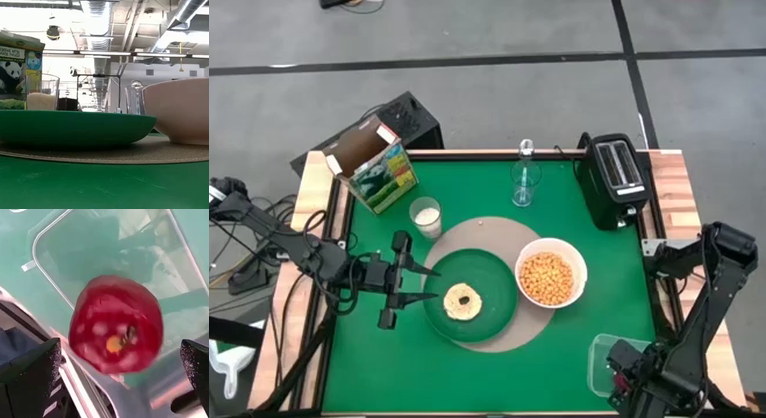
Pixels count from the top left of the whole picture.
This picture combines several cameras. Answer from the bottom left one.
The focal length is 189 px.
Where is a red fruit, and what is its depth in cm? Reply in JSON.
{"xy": [115, 324], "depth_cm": 10.6}
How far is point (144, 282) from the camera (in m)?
0.180
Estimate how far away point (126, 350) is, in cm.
11.3
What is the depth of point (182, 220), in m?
0.157
